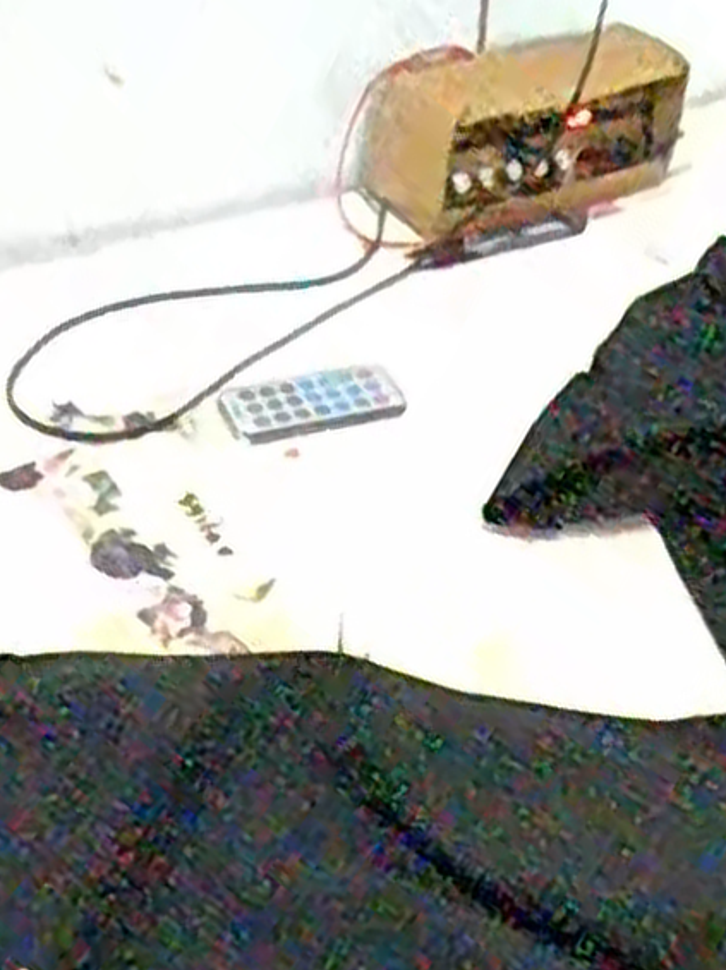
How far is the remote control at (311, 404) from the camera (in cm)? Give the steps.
Edge pixels: (222, 418), (398, 385)
True size parallel to the image plane ≈ 8.4 cm
Size in pixels = √((398 - 222)² + (418 - 385)²) = 179 px
Focal length ≈ 1380 px
Depth = focal length · true size / size in pixels = 1380 · 8.4 / 179 = 64.8 cm
